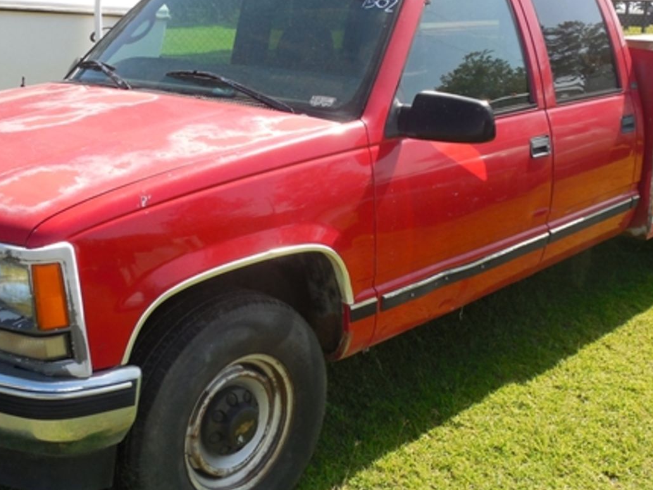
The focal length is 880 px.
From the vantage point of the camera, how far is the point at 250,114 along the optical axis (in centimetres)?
313

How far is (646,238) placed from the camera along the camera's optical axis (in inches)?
207

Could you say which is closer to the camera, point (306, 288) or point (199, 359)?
point (199, 359)

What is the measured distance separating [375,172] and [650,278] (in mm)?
3231

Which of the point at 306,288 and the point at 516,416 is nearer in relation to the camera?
the point at 306,288

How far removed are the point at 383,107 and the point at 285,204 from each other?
63 cm

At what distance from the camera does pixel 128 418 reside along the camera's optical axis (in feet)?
8.07

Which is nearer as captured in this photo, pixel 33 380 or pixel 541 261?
pixel 33 380

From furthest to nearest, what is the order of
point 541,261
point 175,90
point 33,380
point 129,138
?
point 541,261 > point 175,90 > point 129,138 > point 33,380

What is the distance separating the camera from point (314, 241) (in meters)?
2.93

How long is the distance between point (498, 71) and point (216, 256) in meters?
1.80

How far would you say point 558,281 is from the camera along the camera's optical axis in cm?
562

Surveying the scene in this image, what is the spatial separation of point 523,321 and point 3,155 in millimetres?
3140

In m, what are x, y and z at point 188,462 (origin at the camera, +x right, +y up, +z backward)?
(-0.43, -0.68, -2.82)

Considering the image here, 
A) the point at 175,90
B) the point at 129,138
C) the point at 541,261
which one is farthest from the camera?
the point at 541,261

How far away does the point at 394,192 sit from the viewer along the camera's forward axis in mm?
3219

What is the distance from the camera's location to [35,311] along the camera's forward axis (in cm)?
231

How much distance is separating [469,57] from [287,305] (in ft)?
4.64

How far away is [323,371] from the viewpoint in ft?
10.3

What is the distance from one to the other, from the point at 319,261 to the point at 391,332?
1.68 feet

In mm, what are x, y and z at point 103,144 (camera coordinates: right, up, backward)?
(-709, 319, -2765)

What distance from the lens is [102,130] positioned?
292 cm

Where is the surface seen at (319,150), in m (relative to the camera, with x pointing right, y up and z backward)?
(-0.02, 0.32, -2.95)
